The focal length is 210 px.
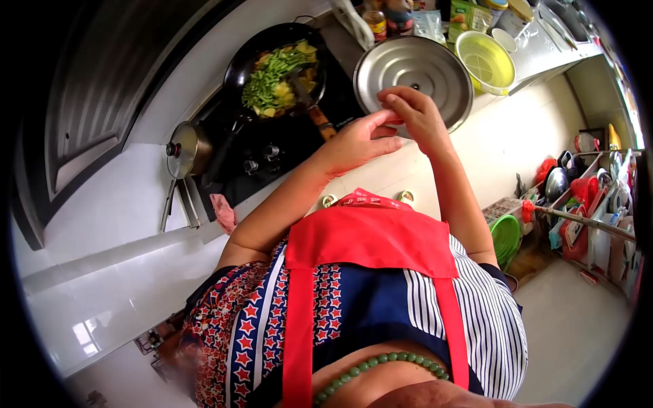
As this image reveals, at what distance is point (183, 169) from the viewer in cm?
57.7

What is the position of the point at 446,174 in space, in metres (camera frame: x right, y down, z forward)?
(0.170, -0.042, 0.276)

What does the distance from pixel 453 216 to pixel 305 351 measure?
0.296 meters

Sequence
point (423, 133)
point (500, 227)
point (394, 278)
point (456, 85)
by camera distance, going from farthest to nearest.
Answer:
point (500, 227), point (456, 85), point (423, 133), point (394, 278)

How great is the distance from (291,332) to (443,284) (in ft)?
0.507

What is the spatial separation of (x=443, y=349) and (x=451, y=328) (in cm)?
2.4

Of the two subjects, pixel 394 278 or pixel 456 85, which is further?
pixel 456 85

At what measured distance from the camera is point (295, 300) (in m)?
0.175

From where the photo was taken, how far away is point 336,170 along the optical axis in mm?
271

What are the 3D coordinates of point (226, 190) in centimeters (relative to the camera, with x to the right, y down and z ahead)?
(-51.5, -6.3, 93.9)

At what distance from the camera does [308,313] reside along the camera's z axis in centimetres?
16.3

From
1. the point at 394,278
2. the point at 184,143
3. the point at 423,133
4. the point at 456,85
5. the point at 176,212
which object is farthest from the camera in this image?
the point at 176,212

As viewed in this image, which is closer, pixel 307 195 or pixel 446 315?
pixel 446 315

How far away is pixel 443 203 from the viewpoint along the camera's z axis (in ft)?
1.051

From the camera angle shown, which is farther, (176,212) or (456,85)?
(176,212)

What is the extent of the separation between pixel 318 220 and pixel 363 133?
13.0 centimetres

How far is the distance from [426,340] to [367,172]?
127.9 centimetres

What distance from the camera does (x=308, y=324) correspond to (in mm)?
153

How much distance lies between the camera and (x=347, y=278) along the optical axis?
195 mm

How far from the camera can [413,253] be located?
223mm

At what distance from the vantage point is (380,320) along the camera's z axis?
0.147m

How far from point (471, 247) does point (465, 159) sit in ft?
3.960

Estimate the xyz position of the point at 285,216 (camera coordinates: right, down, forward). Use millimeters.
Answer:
(-68, 20, 304)
